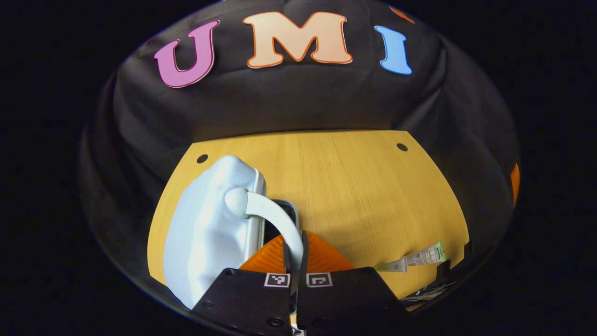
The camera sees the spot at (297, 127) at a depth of 58.9 centimetres.
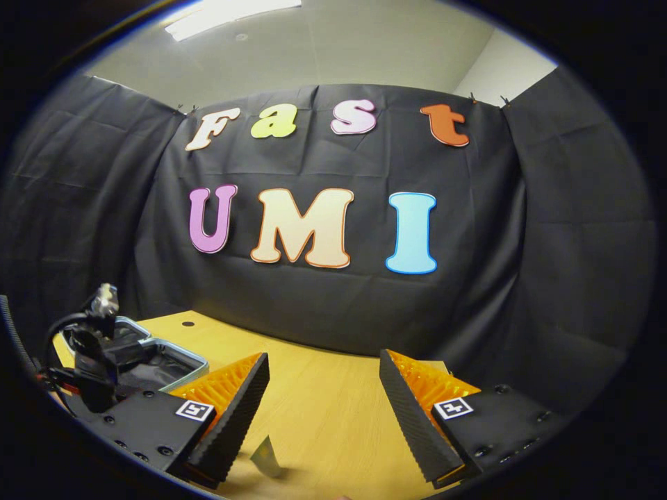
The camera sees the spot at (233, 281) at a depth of 78.1 centimetres.
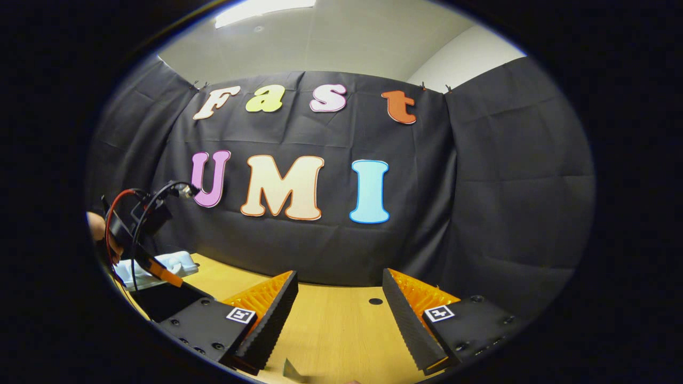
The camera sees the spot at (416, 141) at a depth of 77.0 centimetres.
